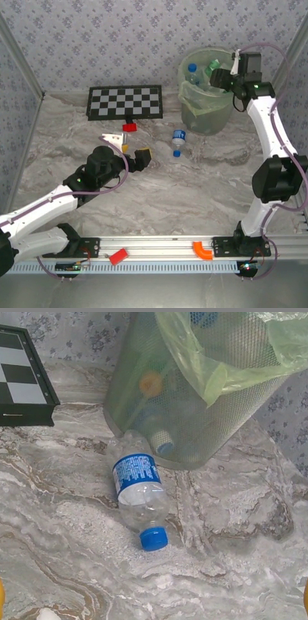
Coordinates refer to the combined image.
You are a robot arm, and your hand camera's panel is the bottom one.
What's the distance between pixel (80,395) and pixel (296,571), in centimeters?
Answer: They're about 43.7 centimeters apart.
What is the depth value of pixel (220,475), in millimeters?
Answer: Close to 525 millimeters.
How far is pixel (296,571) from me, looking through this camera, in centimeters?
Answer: I'd estimate 44.8 centimeters.
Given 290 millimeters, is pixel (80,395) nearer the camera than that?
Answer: no
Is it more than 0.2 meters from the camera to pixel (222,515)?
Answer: yes
